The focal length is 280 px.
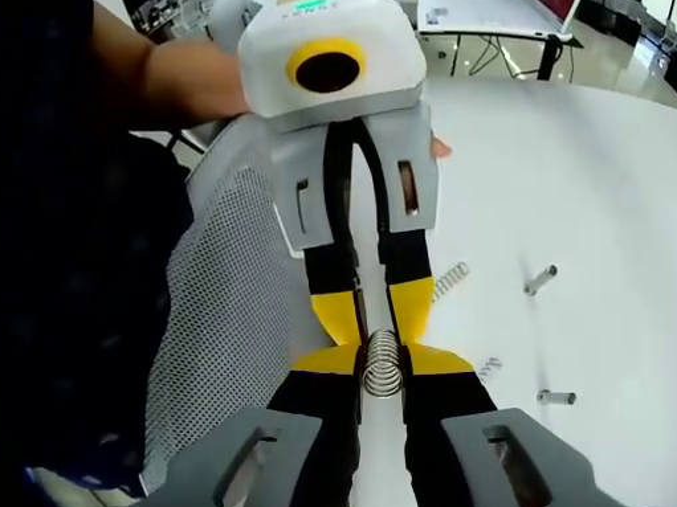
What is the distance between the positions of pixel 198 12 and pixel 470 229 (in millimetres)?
2699

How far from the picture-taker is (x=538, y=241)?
27.0 cm

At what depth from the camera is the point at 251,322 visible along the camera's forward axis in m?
0.243

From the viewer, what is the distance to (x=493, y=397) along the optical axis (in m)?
0.218

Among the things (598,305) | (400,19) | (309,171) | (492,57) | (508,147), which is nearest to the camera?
(400,19)

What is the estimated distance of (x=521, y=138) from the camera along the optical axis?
0.338 meters

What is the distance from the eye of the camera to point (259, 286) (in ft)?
0.835

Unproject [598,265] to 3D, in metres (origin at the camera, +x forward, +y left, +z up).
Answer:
(0.233, -0.310, -0.025)

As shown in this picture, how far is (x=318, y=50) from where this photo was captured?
0.071 m

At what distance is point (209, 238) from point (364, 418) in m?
0.216

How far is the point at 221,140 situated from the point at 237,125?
0.024 meters

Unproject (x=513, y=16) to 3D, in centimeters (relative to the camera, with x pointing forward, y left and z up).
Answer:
(27.0, -27.9, 38.9)

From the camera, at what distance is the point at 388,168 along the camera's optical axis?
12.2cm

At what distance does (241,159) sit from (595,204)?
1.454ft

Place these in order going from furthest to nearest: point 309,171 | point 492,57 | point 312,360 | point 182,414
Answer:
point 492,57, point 182,414, point 309,171, point 312,360

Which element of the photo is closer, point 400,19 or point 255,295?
point 400,19

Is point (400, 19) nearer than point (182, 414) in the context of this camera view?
Yes

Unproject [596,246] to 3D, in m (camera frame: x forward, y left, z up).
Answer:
(0.242, -0.320, -0.002)

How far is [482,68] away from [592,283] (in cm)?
217.0

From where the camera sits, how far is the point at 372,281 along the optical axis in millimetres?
302

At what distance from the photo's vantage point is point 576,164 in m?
0.295

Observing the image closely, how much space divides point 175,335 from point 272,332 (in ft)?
0.332
